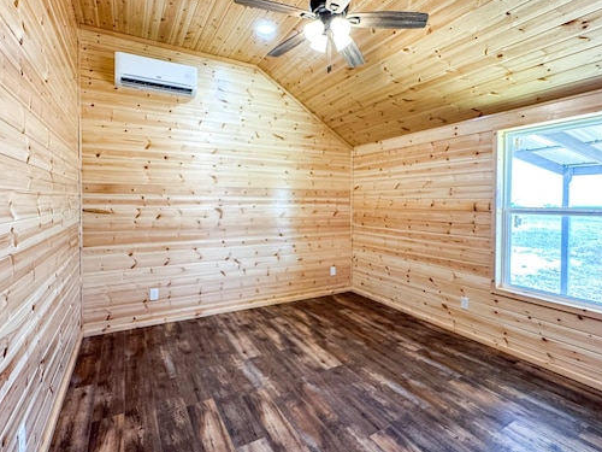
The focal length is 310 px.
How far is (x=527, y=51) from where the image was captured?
2.21 metres

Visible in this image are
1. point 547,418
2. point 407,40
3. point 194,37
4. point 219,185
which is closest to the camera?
point 547,418

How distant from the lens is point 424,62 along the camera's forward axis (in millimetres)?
2698

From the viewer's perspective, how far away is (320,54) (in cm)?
313

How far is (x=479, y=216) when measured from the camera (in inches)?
125

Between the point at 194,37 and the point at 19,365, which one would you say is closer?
the point at 19,365

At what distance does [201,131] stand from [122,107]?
84cm

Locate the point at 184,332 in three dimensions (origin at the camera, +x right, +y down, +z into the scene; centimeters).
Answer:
(-125, 113, 347)

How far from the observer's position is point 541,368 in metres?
2.70

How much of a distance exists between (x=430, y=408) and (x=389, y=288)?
2146 millimetres

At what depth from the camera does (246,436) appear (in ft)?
6.49

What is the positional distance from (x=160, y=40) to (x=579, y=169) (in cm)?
427

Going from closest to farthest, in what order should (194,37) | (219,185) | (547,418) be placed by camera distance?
(547,418), (194,37), (219,185)

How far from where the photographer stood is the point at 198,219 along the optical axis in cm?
380

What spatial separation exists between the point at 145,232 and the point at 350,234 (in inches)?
114

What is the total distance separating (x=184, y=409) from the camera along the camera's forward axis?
223 cm

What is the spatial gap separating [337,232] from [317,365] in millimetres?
2384

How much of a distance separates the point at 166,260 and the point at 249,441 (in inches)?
90.8

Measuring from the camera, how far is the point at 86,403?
2.29 metres

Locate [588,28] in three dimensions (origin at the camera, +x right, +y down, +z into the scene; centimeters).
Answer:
(183, -127, 190)

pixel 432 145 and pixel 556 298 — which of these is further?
pixel 432 145

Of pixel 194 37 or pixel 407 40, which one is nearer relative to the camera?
pixel 407 40

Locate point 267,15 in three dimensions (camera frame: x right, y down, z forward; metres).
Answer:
(-0.30, -1.89, 2.70)
